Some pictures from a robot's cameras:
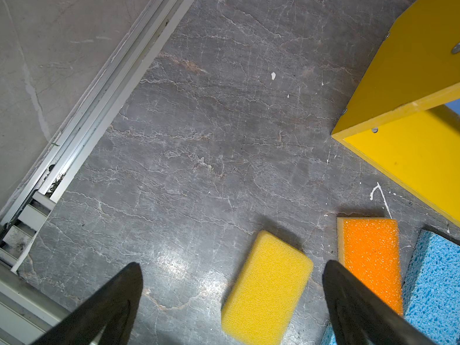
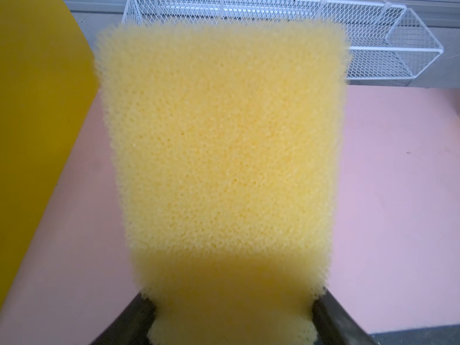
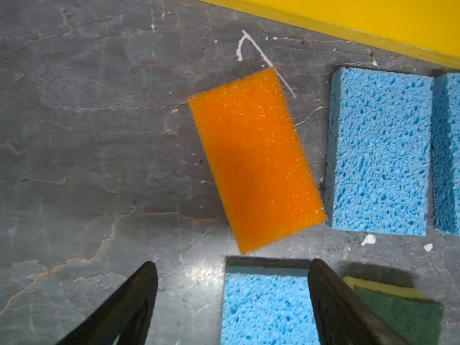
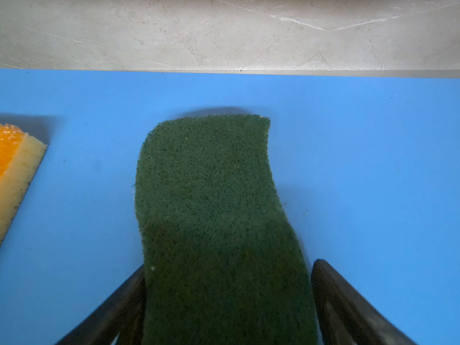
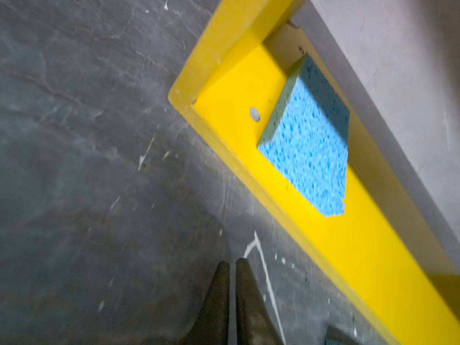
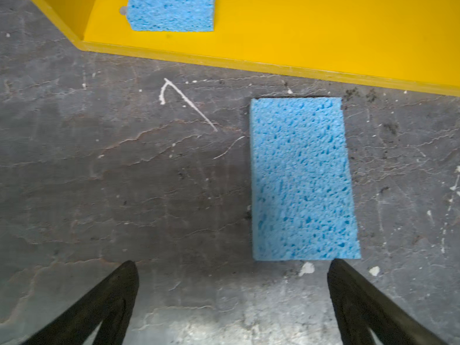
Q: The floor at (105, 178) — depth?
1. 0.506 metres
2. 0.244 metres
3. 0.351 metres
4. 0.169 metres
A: 4
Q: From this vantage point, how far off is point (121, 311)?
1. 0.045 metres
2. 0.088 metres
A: 2
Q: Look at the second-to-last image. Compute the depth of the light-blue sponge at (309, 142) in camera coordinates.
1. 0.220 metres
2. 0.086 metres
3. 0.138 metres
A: 3
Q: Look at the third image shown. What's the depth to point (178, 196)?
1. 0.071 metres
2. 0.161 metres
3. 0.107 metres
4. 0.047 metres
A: 2
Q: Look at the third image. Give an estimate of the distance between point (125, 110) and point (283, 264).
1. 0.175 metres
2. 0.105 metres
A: 1
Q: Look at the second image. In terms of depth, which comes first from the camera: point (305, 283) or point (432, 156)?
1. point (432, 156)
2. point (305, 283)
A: 2
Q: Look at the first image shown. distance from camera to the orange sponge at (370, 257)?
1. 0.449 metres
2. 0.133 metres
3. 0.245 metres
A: 3
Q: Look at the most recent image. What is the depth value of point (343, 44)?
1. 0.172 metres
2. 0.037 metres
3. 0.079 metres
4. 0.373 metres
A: 1
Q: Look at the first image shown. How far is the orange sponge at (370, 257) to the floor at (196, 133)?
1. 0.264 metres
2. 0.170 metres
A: 1
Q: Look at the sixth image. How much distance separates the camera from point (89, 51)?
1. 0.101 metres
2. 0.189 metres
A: 2
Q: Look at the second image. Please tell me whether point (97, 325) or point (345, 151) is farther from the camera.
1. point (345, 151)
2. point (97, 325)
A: 1
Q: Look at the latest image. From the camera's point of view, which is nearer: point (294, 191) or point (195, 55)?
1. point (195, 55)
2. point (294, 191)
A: 2
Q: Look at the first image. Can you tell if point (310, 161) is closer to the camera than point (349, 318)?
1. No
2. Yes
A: 1
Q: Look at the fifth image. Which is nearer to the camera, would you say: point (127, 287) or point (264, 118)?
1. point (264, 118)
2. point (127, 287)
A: 2
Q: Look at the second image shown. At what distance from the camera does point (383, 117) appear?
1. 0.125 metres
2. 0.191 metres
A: 2
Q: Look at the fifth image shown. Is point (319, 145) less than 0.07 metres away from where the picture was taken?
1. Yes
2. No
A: 2
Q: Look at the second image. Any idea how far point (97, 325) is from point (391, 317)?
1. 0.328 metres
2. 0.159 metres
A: 2
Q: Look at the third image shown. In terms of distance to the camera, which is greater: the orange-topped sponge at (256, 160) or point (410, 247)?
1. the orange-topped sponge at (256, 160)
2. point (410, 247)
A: 2
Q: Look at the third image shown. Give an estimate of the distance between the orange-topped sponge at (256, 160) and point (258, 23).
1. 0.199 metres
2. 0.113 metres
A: 2
